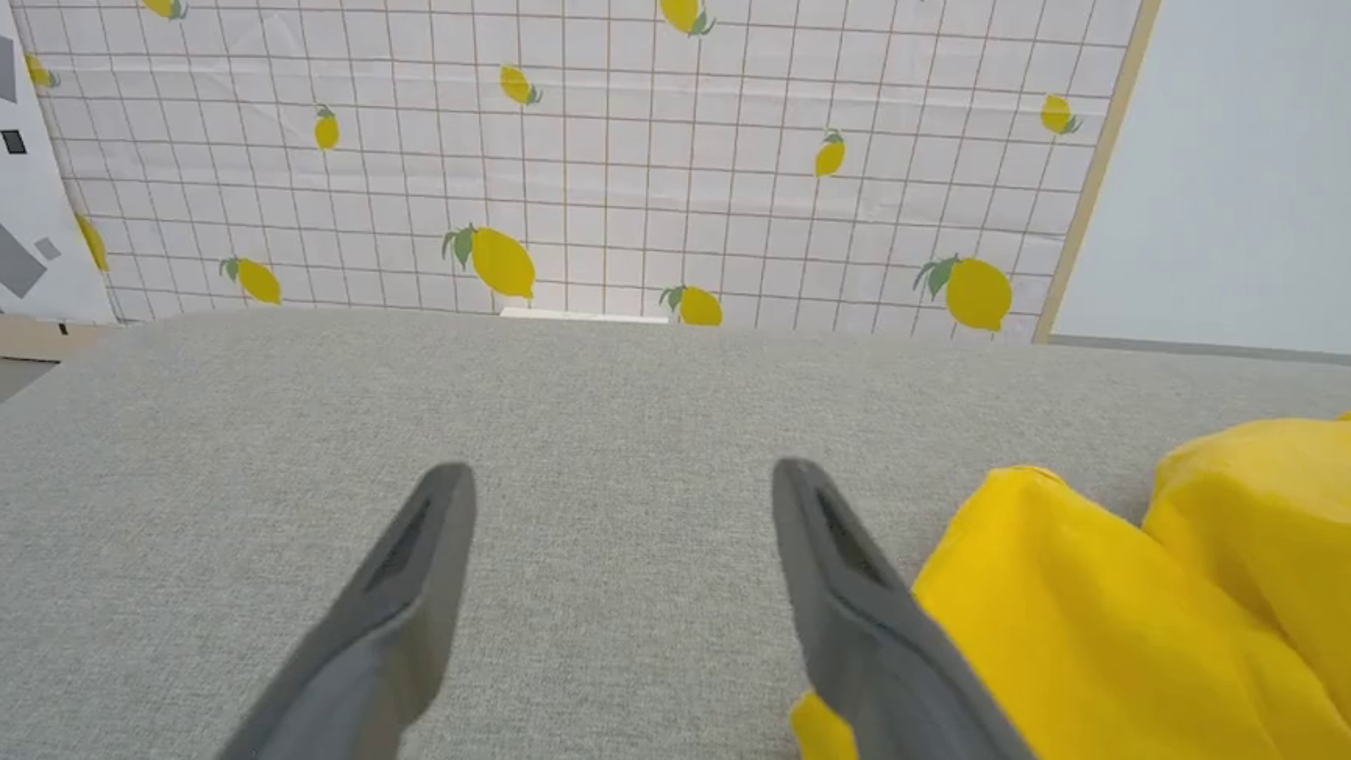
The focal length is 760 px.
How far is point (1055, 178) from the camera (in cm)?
84.6
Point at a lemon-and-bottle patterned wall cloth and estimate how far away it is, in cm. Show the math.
Location: (727, 113)
Endpoints: (47, 118), (1109, 118)
Span in the image = 1109 − 47 = 1062 px
Actual span ≈ 124.7 cm
Distance from the camera = focal length × actual span / span in the image = 760 × 124.7 / 1062 = 89.2 cm
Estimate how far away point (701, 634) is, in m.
0.24
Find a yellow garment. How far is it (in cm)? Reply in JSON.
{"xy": [1241, 656], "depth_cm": 17.8}
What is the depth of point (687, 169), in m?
0.89
